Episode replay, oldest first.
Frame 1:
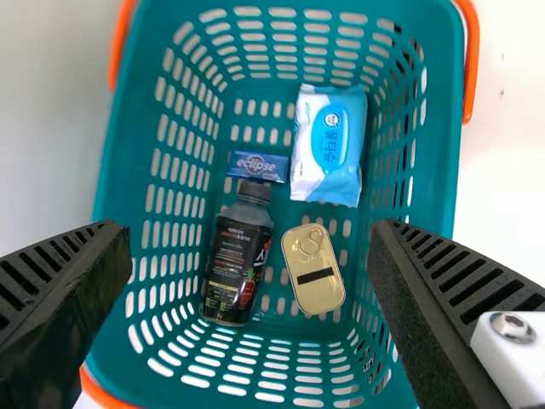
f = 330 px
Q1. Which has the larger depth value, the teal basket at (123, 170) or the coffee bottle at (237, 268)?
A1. the coffee bottle

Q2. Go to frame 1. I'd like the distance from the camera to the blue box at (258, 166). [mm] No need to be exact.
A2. 421 mm

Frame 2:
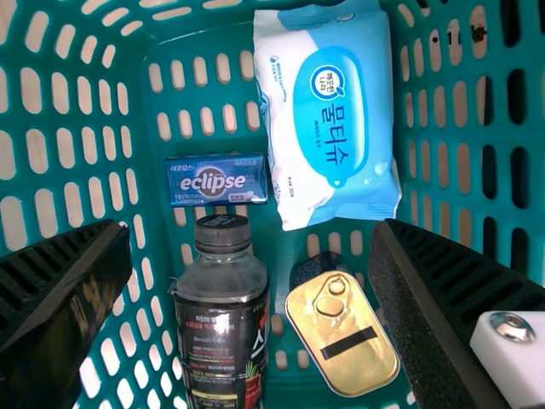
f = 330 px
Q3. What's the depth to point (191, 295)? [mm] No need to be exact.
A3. 223 mm

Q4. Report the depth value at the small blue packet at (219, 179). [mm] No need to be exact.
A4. 246 mm

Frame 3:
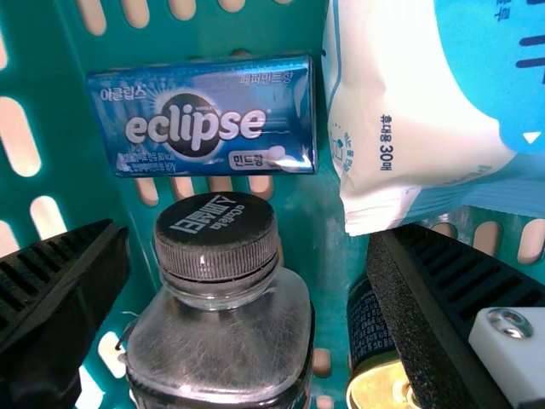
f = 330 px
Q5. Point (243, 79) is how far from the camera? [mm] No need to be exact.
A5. 102 mm

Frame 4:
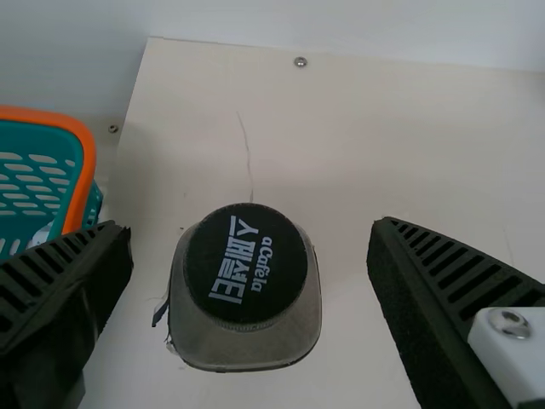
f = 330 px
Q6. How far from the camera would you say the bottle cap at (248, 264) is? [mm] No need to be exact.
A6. 102 mm

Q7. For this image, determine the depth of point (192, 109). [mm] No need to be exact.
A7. 330 mm

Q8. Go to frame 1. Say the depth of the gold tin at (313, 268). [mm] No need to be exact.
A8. 380 mm

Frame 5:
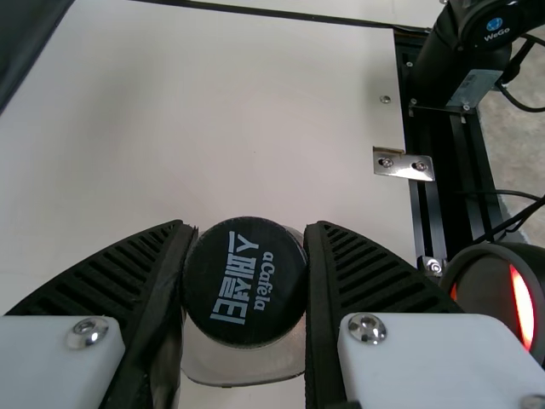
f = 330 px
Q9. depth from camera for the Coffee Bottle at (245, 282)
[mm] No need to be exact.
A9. 99 mm

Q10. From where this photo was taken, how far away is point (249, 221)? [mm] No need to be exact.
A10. 108 mm

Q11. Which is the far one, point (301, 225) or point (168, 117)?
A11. point (168, 117)

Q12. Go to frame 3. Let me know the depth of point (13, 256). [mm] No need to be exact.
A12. 88 mm

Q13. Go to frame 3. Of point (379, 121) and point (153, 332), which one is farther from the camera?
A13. point (153, 332)

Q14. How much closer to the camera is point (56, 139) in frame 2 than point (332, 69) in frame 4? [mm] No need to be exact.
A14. 187 mm

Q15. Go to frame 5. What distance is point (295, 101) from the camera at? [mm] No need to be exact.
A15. 415 mm

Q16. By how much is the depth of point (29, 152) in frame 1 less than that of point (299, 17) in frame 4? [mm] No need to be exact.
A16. 55 mm

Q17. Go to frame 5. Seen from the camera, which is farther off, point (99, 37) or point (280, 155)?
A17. point (99, 37)

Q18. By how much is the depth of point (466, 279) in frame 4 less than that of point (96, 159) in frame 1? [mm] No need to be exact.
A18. 270 mm

